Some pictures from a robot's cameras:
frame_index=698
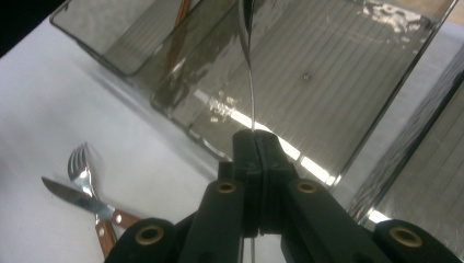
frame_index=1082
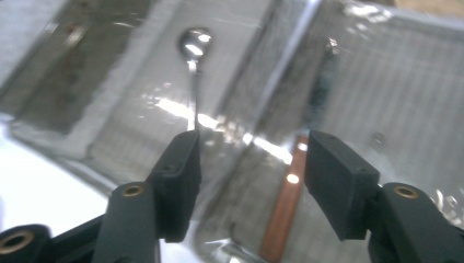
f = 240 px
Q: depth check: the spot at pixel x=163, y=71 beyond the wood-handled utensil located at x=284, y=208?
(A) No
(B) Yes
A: B
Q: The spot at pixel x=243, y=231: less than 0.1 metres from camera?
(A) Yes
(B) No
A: B
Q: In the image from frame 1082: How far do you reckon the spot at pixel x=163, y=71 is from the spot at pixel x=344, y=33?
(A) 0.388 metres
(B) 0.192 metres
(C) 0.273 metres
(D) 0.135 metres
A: B
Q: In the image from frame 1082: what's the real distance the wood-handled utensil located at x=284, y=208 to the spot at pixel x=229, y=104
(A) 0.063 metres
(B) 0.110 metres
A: B
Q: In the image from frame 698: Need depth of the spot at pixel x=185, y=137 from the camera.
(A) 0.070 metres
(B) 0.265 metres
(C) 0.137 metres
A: B
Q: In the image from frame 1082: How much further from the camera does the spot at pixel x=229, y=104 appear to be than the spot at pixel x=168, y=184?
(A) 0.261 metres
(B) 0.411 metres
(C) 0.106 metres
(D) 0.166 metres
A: D
